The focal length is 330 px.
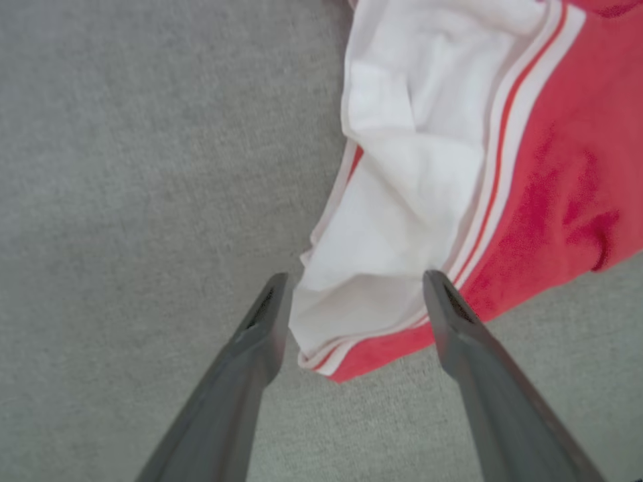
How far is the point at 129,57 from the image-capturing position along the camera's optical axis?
0.145 metres

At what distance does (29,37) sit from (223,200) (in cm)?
10.8

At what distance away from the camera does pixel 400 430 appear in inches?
6.51

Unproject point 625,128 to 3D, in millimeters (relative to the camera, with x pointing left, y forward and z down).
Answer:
(-132, 125, -49)

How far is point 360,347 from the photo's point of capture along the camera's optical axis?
0.148 meters

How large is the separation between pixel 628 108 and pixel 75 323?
0.268 meters

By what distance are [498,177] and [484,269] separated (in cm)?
4.1

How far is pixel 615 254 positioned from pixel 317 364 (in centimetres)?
14.5

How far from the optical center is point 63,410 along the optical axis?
0.175 meters

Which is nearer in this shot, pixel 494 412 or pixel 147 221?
pixel 494 412

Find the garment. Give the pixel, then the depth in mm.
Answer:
(576, 147), 128 mm

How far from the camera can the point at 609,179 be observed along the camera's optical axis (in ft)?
0.423

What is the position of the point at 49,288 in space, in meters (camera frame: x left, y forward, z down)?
(0.124, 0.164, 0.021)

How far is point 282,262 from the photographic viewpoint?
0.507 feet

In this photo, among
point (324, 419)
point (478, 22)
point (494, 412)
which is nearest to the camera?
point (494, 412)

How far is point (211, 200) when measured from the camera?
0.152 metres

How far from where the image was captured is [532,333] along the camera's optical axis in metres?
0.149

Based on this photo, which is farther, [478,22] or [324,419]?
[324,419]
